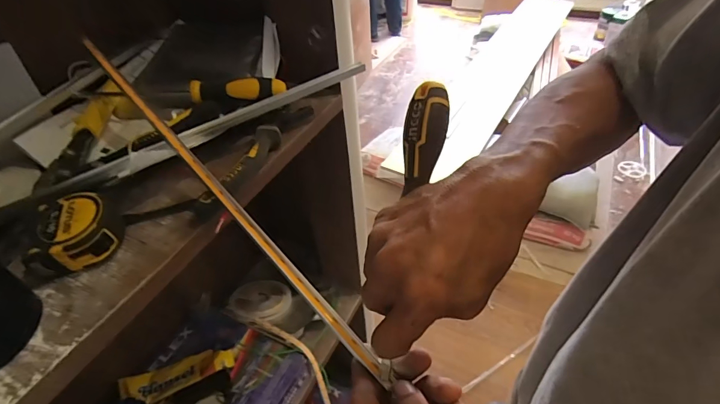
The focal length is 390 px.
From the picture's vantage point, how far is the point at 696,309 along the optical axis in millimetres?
233

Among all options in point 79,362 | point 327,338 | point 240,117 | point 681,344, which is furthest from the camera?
point 327,338

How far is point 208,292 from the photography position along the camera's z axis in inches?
31.41

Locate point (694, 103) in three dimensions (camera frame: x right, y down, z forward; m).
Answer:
(0.248, -0.073, 0.288)

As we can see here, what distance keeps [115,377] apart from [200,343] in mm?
139

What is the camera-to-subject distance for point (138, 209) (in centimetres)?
38.8

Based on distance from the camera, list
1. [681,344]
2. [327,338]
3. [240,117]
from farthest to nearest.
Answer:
[327,338] → [240,117] → [681,344]

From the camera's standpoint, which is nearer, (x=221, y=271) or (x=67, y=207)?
(x=67, y=207)

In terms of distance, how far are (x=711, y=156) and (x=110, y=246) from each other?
44.7 centimetres

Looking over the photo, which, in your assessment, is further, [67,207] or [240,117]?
[240,117]

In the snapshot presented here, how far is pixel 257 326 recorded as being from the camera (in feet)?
2.442

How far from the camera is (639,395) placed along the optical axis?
276mm

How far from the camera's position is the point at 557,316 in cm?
45.7

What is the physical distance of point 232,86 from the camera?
0.443 metres

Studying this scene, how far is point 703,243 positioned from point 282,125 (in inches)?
15.16

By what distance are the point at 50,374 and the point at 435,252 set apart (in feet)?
0.928

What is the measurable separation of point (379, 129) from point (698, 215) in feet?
7.193

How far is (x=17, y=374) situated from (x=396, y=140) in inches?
73.17

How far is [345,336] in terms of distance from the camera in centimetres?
30.6

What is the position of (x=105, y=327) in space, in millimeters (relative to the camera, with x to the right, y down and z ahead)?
(-197, 97, 301)

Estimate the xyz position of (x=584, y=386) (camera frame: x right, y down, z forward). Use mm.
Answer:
(189, 155, 327)

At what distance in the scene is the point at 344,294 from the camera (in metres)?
0.858

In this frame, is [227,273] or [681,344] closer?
[681,344]
